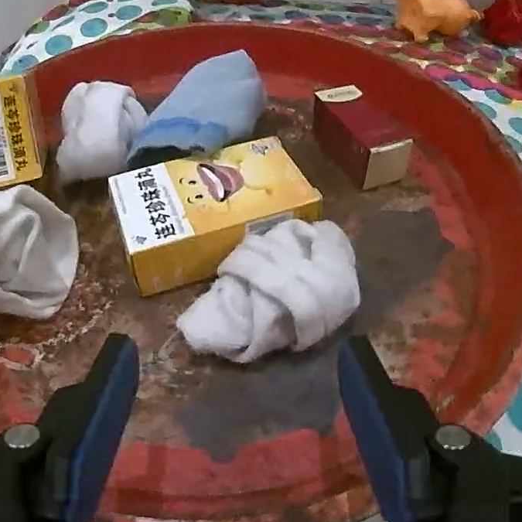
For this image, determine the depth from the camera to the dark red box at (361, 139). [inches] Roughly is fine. 9
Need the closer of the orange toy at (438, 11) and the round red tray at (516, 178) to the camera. round red tray
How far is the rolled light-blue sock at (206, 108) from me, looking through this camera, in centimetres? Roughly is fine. 24
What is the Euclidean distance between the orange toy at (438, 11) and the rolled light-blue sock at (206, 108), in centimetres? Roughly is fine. 27
